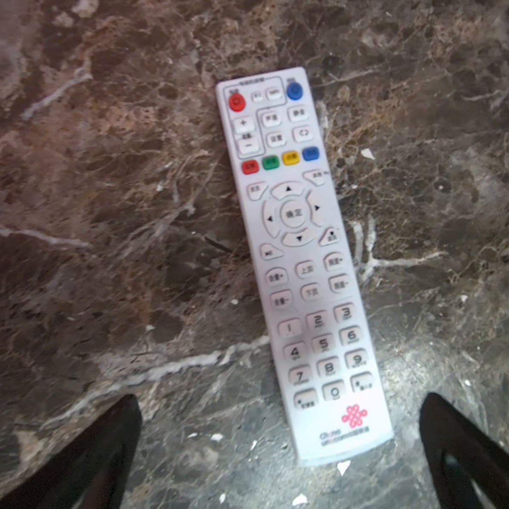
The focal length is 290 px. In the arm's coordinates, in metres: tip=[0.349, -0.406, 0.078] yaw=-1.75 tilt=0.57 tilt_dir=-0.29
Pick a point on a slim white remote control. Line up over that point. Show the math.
Slim white remote control: pixel (302, 264)
Where the gripper would land: (266, 356)
Error right in the image ≈ 0.017 m
Error up in the image ≈ 0.047 m
Image right, in the arm's axes = (cos(yaw), sin(yaw)) = (cos(-1.75), sin(-1.75)) = (-0.178, -0.984)
Image up, in the arm's axes = (-sin(yaw), cos(yaw)) = (0.984, -0.178)
Move = error right × image right + error up × image up = 0.017 × (-0.178, -0.984) + 0.047 × (0.984, -0.178) = (0.043, -0.025) m
Goal = tip + move = (0.349, -0.406) + (0.043, -0.025) = (0.392, -0.431) m
Distance to move = √(0.043² + (-0.025)²) = 0.050 m
Lined up before moving (within 0.02 m)? 0.050 ≥ 0.02, so no
